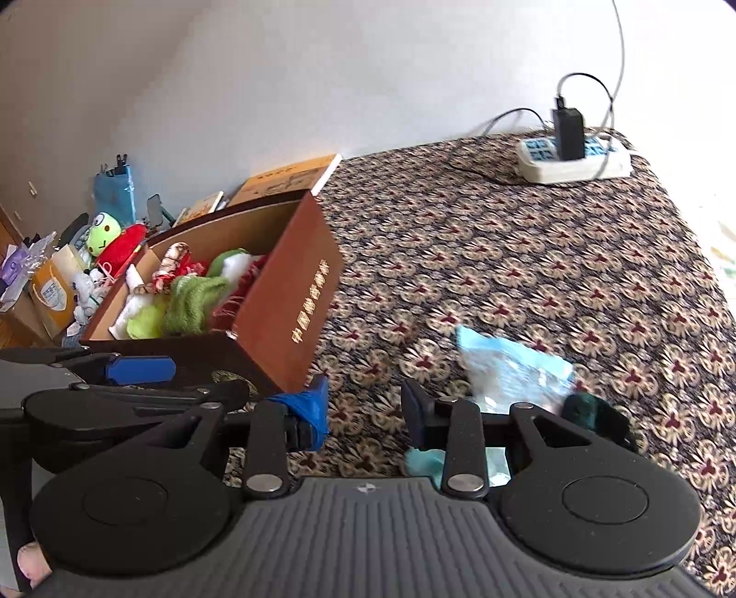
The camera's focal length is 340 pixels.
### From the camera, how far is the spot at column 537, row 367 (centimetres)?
21.4 centimetres

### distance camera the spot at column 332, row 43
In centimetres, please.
51.3 centimetres

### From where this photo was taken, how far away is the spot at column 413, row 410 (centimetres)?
10.5 centimetres

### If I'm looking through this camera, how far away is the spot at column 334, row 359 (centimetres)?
33.4 centimetres

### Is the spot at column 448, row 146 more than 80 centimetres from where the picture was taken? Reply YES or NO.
NO

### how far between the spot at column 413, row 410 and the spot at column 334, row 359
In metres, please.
0.235 metres

